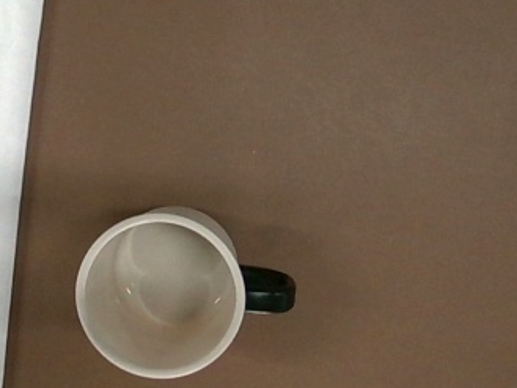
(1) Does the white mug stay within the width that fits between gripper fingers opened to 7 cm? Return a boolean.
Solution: false
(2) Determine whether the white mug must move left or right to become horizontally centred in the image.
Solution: right
